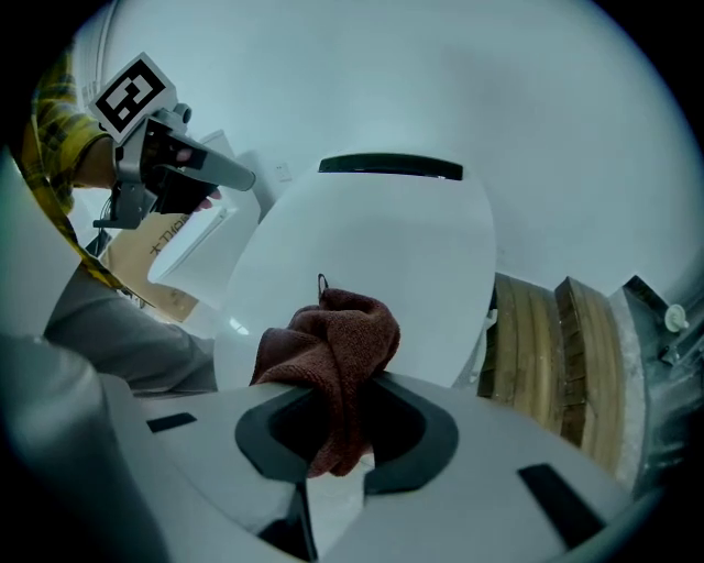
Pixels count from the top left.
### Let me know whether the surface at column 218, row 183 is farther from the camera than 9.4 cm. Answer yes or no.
yes

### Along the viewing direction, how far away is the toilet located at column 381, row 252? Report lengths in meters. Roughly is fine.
approx. 0.20 m

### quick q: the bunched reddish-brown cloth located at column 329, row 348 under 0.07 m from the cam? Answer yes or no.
no

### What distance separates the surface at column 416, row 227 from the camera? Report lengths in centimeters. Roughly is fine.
approx. 21 cm

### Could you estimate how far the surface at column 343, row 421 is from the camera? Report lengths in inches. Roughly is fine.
approx. 3 in

